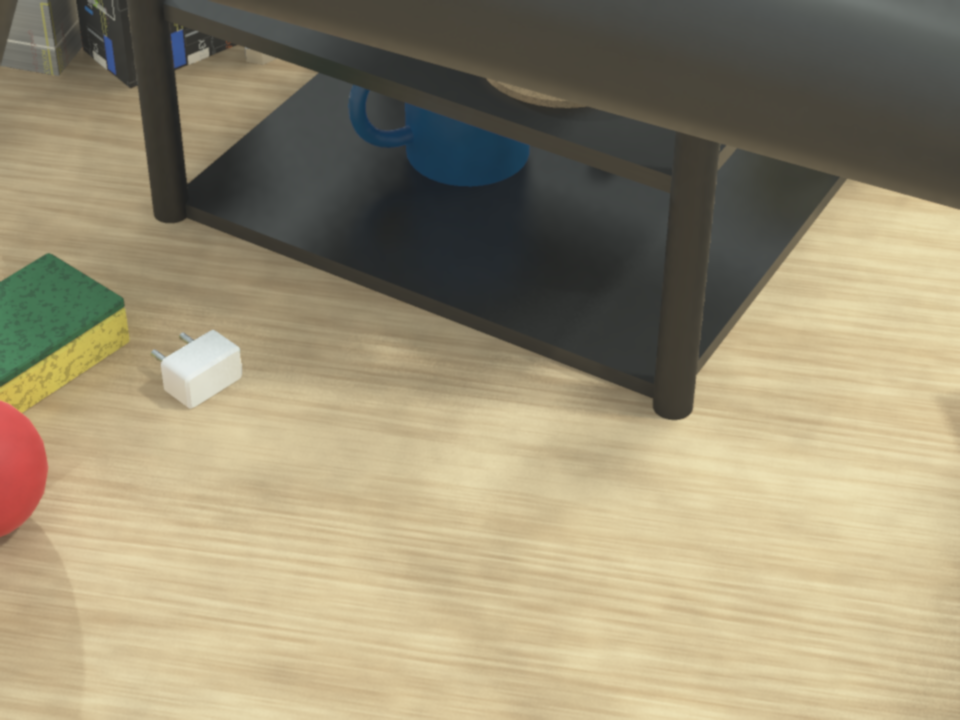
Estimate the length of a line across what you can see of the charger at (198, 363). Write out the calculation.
Actual span ≈ 4.1 cm
Endpoints: (163, 384), (232, 343)
Span in pixels = √((232 − 163)² + (384 − 343)²) = 80 px
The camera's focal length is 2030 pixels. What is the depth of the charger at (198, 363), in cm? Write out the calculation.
Depth = focal length × actual span / span in pixels = 2030 × 4.1 / 80 = 104.0 cm
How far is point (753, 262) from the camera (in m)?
1.119
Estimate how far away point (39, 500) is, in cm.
96.1
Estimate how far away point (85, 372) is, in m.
1.062
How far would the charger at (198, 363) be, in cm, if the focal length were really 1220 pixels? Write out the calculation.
Depth = focal length × actual span / span in pixels = 1220 × 4.1 / 80 = 62.5 cm
